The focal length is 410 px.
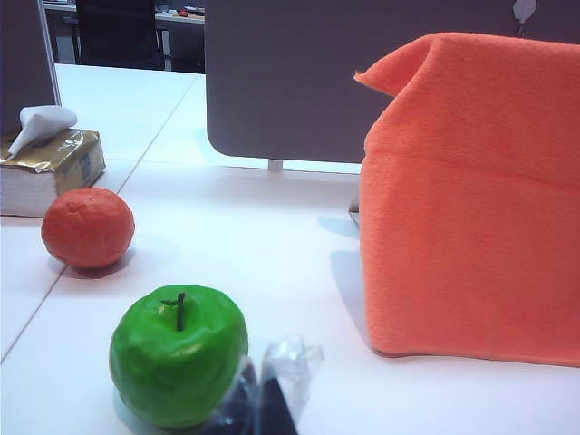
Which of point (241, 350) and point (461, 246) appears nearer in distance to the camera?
point (241, 350)

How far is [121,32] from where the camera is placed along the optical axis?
302.4cm

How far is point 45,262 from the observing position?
15.14 inches

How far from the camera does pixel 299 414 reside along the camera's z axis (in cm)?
26.8

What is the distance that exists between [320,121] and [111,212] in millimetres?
334

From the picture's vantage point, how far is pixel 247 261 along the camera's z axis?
41.4 cm

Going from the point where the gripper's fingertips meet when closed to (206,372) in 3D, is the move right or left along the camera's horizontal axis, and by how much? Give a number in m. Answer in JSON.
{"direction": "left", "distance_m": 0.040}

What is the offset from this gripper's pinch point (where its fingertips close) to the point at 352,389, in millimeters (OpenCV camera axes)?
(47, 82, 194)

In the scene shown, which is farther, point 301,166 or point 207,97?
point 301,166

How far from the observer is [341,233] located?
48.2cm

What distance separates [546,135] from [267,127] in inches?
14.49

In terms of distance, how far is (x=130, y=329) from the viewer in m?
0.230

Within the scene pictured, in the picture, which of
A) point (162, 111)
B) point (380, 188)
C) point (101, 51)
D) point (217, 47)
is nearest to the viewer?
point (380, 188)

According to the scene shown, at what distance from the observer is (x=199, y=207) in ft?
1.659

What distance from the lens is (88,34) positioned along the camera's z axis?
2979 mm

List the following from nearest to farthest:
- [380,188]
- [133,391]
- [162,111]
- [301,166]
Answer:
[133,391] < [380,188] < [301,166] < [162,111]

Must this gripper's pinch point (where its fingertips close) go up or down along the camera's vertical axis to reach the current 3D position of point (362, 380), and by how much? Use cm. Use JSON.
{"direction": "down", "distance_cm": 7.8}

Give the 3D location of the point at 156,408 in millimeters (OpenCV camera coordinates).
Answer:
(-76, 102, 222)

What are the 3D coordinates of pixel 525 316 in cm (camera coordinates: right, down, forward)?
(18.2, 7.9, 33.1)

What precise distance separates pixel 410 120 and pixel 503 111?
0.070 meters

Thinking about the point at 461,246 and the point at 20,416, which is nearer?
the point at 20,416

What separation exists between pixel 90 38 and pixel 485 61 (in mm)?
3367

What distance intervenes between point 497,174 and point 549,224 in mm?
62

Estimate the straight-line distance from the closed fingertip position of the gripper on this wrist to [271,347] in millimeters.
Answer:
229

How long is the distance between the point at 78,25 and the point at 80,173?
123.25 inches

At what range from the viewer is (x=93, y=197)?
13.90 inches

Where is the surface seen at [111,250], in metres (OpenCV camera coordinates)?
(-0.164, 0.028, 0.363)
